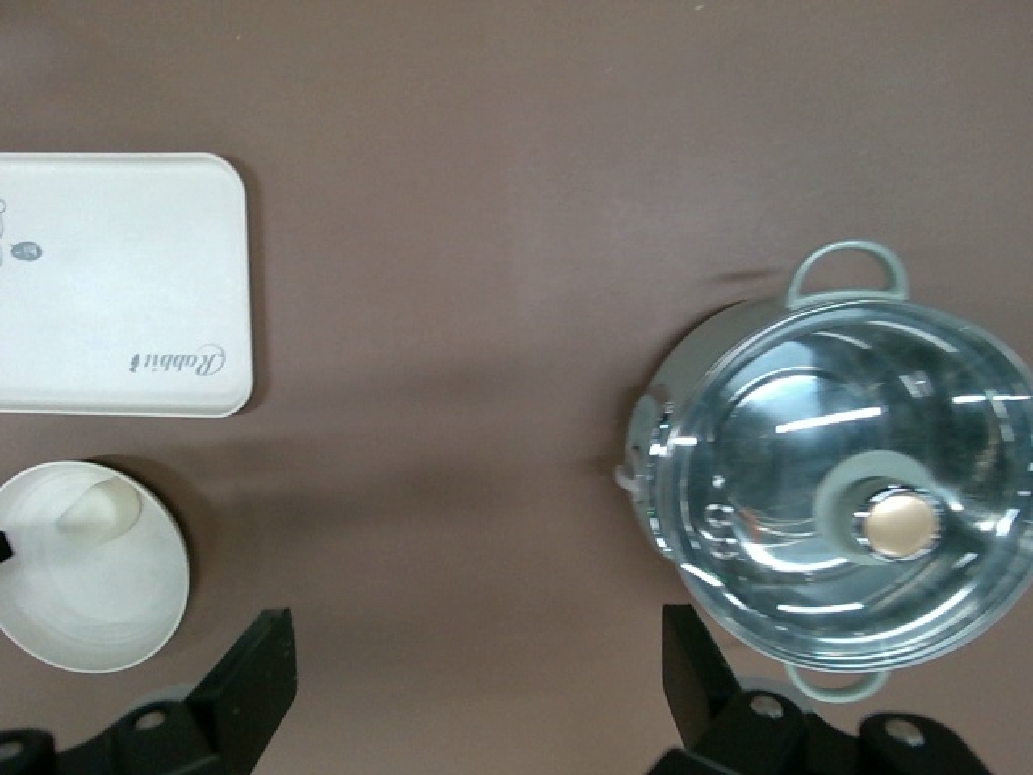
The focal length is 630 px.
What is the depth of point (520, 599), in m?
0.557
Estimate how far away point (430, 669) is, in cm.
57.3
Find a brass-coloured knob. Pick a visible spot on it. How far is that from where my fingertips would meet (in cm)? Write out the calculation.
Where the fingertips would meet: at (479, 617), depth: about 16.4 cm
Brass-coloured knob: at (901, 519), depth: about 33.7 cm
Ahead = object depth - fingertip depth = 33.7 - 16.4 = 17.3 cm
Right of the fingertips: about 21.8 cm
Down from the fingertips: about 1.1 cm
Distance = sqrt(ahead^2 + right^2 + down^2) = sqrt(17.3^2 + 21.8^2 + 1.1^2) = 27.9 cm
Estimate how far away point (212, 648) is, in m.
0.583
